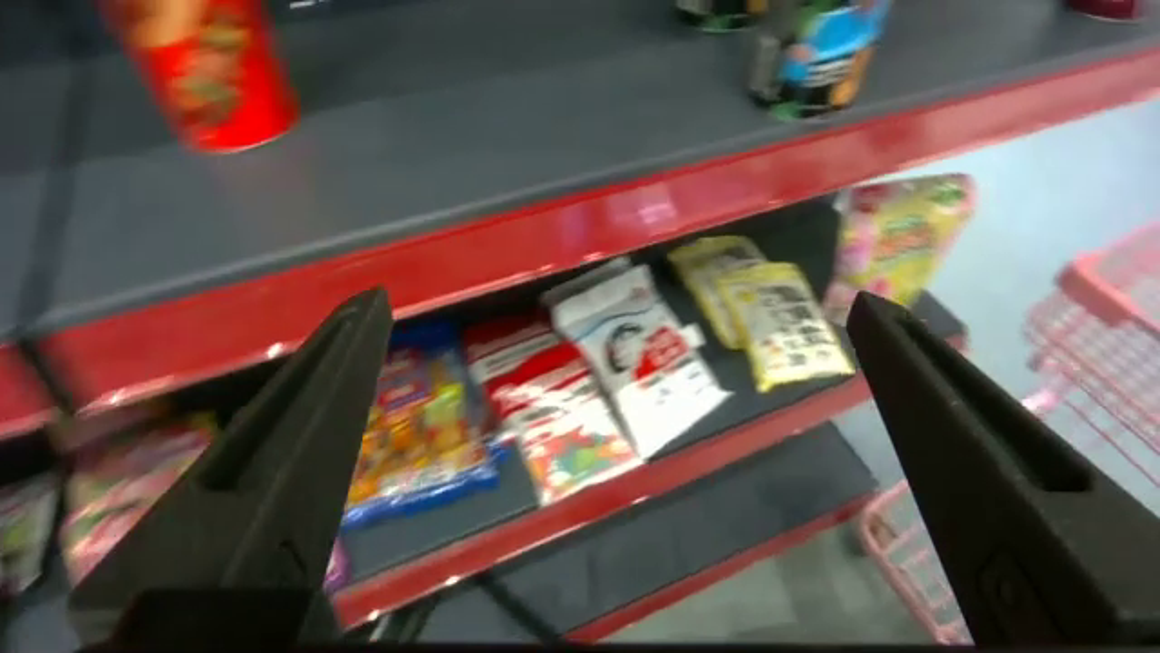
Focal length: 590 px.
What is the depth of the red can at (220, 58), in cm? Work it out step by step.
True size: about 7.0 cm
Opposite edges: (151, 83), (270, 41)
Apparent size = sqrt((270 - 151)^2 + (83 - 41)^2) = 126 px
Distance from the camera = focal length * true size / apparent size = 590 * 7.0 / 126 = 32.8 cm
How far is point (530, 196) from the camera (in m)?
0.330
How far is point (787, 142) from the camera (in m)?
0.371
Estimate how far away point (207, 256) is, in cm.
30.4
